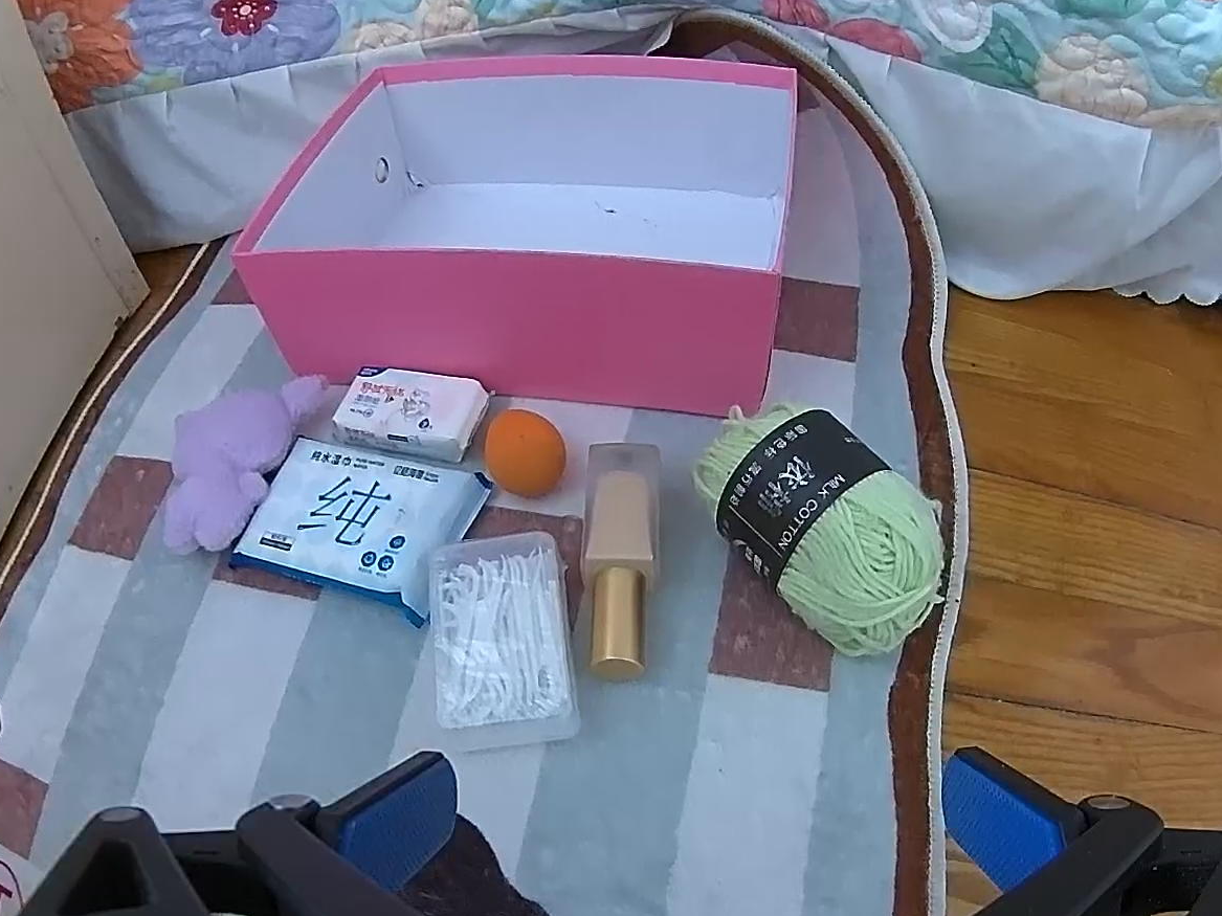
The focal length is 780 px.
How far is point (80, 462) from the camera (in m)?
0.393
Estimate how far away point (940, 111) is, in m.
0.405
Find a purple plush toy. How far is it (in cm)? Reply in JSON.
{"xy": [232, 440], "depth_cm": 35.9}
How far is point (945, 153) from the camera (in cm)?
42.5
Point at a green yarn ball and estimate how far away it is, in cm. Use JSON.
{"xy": [861, 581], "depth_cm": 31.5}
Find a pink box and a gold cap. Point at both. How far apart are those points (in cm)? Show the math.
Pink box: at (552, 227), depth ≈ 49.2 cm
Gold cap: at (616, 600), depth ≈ 33.8 cm
Gap across the image ≈ 25.8 cm
Depth gap = 49.2 - 33.8 = 15.4 cm
Total distance = sqrt(gap across the image^2 + depth gap^2) = sqrt(25.8^2 + 15.4^2) = 30.0 cm
